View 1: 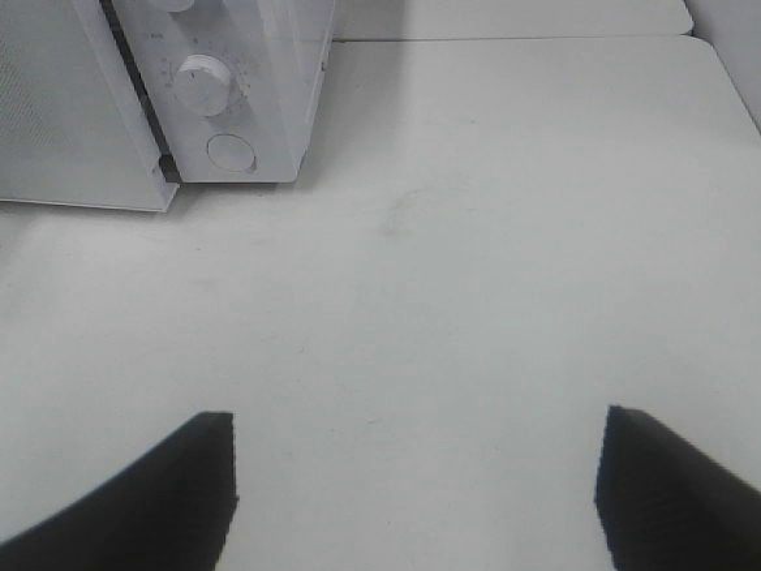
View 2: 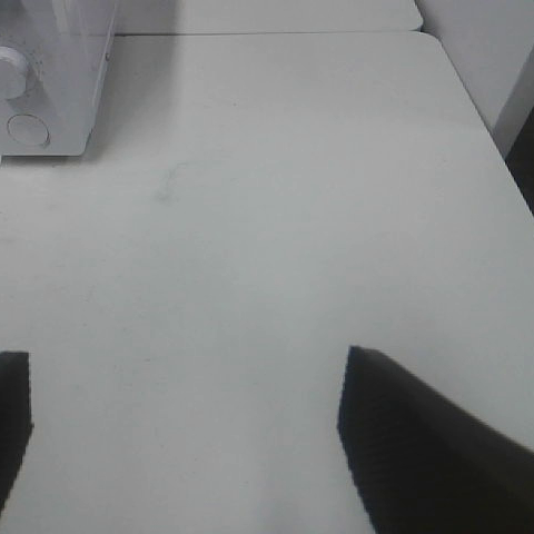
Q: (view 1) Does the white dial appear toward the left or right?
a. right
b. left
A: b
